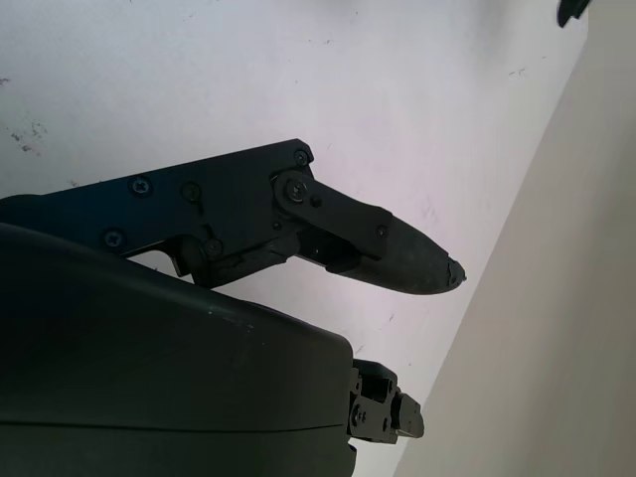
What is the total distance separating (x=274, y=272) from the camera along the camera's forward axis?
26.4 cm

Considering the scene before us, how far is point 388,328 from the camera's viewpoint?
39.3 cm

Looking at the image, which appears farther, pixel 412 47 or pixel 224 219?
pixel 412 47

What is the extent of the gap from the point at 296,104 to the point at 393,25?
120 millimetres

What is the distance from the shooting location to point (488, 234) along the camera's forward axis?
0.547 m

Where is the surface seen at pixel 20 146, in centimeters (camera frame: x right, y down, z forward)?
(-11.4, -3.5, 14.4)

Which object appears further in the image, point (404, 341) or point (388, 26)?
point (404, 341)

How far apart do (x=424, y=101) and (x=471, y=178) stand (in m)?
0.148

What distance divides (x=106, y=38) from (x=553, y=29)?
632mm

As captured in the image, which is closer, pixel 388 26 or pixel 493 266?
pixel 388 26

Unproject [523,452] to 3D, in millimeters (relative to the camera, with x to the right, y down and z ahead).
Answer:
(282, 305, 553)

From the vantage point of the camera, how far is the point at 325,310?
313 mm

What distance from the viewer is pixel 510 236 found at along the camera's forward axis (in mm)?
594

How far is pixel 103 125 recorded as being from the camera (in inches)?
6.43

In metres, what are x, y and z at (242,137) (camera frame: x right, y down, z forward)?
(-0.046, -0.056, 0.216)

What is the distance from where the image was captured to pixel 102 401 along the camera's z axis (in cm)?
5.3

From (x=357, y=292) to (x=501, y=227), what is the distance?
13.38 inches

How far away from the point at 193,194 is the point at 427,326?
1.412ft

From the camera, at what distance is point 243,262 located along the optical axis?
0.085 meters

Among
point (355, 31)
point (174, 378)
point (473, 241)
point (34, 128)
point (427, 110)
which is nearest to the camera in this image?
point (174, 378)

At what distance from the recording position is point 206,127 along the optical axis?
198mm

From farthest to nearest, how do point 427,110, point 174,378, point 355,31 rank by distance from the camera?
point 427,110, point 355,31, point 174,378

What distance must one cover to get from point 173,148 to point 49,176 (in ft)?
0.175
